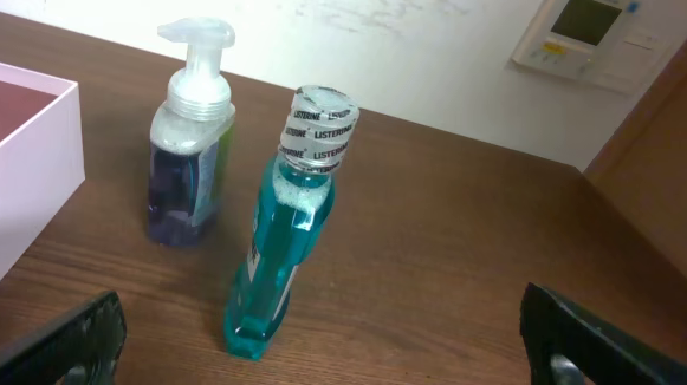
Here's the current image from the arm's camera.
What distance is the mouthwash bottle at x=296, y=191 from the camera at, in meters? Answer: 0.179 meters
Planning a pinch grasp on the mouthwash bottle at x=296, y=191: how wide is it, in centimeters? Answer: 3.3 centimeters
